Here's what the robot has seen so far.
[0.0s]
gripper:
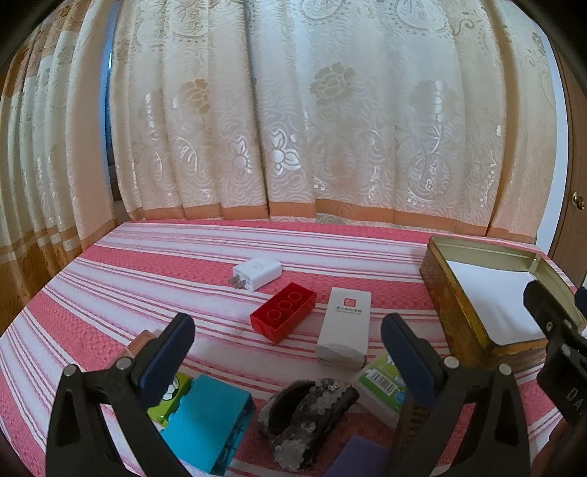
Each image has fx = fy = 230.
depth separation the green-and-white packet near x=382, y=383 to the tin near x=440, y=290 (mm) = 82
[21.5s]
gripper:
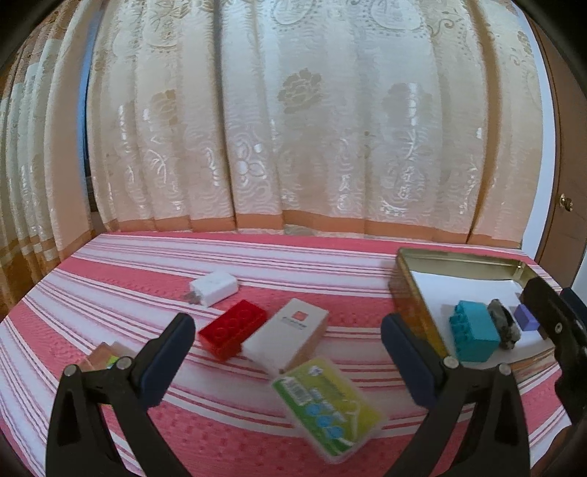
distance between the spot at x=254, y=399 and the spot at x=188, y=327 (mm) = 95
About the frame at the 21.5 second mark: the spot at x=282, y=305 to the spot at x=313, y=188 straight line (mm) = 228
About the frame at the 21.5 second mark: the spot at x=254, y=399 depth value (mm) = 145
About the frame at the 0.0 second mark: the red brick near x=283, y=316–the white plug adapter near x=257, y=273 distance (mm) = 68
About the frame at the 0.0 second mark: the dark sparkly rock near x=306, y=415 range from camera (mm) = 106
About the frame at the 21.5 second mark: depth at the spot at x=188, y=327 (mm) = 96
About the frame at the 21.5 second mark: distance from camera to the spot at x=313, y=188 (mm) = 386
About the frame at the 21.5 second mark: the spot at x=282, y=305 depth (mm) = 247
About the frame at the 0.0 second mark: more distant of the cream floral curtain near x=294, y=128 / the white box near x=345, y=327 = cream floral curtain
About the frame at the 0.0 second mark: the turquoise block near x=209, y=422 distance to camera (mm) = 97
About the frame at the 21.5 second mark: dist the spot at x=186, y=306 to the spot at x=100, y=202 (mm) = 434
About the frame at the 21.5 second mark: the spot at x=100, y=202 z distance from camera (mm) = 408
